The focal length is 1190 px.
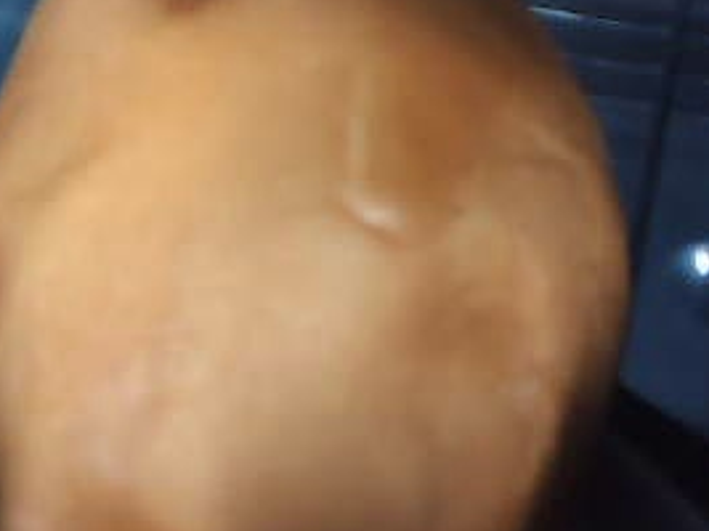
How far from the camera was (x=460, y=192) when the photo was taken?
0.09 metres

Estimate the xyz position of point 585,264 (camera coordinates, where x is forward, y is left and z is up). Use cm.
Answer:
(9.2, -1.7, 0.0)

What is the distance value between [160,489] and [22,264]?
19 millimetres

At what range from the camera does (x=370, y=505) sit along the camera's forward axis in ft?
0.27

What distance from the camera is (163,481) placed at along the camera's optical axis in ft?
0.26

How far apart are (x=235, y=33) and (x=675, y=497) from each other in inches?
2.05

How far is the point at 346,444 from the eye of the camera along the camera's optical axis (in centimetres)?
8.1

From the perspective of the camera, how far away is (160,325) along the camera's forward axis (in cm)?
7.9

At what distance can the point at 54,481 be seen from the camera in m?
0.08

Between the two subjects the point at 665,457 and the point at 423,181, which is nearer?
the point at 423,181

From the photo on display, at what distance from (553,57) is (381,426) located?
36mm

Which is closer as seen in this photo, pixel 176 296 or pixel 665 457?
pixel 176 296

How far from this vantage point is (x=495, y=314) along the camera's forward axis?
8.7cm

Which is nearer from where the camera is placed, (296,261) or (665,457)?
(296,261)

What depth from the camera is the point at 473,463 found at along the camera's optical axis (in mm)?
86

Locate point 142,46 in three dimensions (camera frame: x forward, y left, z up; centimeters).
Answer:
(8.5, 1.5, 1.6)

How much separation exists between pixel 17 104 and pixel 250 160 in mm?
22

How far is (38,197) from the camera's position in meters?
0.09

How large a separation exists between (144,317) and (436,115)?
0.98 inches

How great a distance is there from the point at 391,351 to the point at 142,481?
0.02 m

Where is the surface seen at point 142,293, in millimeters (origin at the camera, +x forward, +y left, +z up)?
(80, 14, -2)
